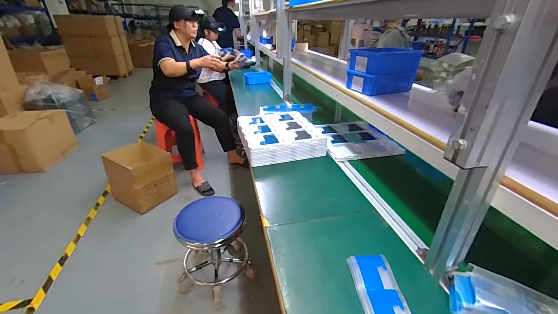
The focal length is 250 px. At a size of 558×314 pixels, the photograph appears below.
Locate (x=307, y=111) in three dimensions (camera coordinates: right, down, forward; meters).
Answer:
(0.135, -0.213, 1.170)

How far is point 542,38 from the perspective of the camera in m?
0.280

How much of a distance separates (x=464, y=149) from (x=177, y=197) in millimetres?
1754

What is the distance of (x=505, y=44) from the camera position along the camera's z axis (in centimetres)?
28.6

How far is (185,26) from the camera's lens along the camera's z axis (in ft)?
5.514

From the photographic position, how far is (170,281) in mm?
1258

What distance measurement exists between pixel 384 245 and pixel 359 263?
0.275ft

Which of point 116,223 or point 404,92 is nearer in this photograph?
point 404,92

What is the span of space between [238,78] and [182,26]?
2.718 ft

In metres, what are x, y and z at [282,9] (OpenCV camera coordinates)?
(0.018, -0.727, 1.233)

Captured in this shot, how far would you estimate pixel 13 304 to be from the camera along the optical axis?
1.128m

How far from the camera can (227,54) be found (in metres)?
2.673

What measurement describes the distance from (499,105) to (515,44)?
2.81 inches

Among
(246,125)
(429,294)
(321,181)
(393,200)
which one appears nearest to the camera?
(429,294)

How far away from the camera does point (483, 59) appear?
30.8 cm

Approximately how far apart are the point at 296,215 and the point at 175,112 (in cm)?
147.3

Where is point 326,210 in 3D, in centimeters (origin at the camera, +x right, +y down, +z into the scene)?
(12.7, 14.2, 65.9)

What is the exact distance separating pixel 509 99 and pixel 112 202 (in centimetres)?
196.7

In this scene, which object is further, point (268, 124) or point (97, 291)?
point (97, 291)

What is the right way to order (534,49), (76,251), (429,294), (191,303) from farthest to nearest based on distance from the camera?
1. (76,251)
2. (191,303)
3. (429,294)
4. (534,49)

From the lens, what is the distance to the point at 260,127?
954mm

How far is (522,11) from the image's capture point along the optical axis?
265mm

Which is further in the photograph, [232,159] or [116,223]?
[232,159]
